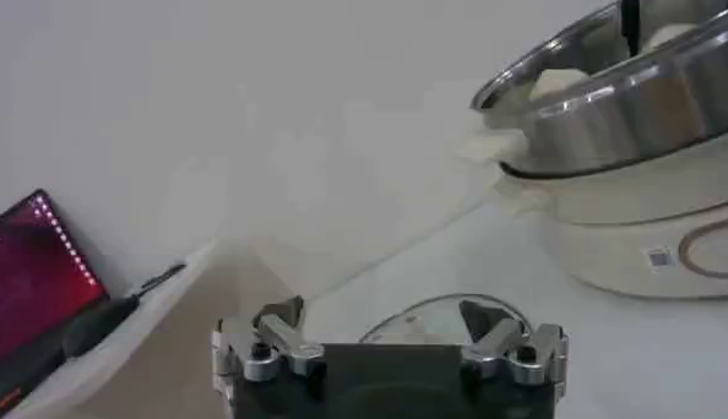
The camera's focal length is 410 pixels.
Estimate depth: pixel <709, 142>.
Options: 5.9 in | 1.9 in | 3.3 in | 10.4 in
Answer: 10.4 in
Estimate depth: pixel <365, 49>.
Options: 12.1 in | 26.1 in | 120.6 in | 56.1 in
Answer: 26.1 in
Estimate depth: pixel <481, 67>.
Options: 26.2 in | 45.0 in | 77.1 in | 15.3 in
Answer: 26.2 in
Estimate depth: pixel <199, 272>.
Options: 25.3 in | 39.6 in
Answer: 25.3 in
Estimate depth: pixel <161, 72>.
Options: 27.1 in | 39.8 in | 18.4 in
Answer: 27.1 in
